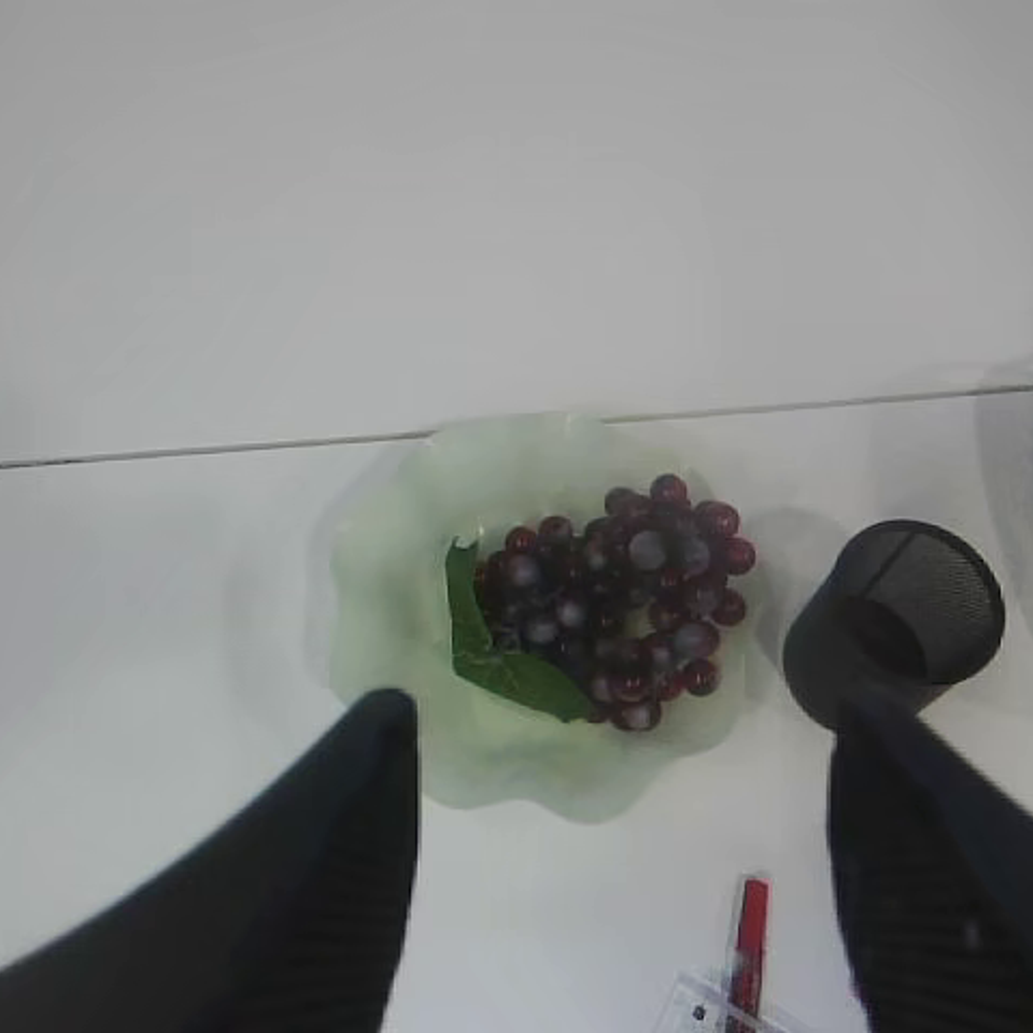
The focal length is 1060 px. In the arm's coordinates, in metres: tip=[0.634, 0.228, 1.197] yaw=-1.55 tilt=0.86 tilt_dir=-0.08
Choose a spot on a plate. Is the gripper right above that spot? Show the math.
Plate: pixel (371, 648)
Where the gripper would land: (506, 971)
Gap right in the picture ~ -0.076 m
Gap up in the picture ~ 0.141 m
Picture right, in the arm's axes = (cos(yaw), sin(yaw)) = (cos(-1.55), sin(-1.55)) = (0.021, -1.000)
Picture up, in the arm's axes = (-sin(yaw), cos(yaw)) = (1.000, 0.021)
Move = gap right * picture right + gap up * picture up = -0.076 * (0.021, -1.000) + 0.141 * (1.000, 0.021) = (0.139, 0.079) m
Target = tip + move = (0.634, 0.228) + (0.139, 0.079) = (0.773, 0.307) m
Distance to move = sqrt(0.139**2 + 0.079**2) = 0.160 m
Lined up (within 0.02 m)? 0.160 >= 0.02, so no
